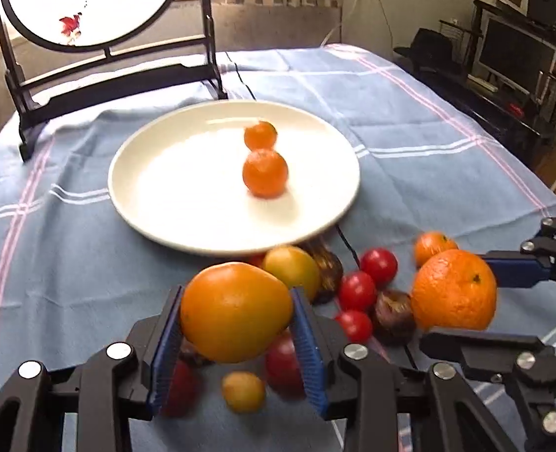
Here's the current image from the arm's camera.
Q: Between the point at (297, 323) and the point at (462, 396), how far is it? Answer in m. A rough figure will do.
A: 0.06 m.
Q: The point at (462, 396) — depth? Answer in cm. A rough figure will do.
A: 6 cm.
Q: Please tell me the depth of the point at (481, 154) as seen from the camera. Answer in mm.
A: 385 mm.
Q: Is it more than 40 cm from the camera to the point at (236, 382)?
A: No.
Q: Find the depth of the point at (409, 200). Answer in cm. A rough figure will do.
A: 31 cm.
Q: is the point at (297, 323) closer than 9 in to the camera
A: Yes.
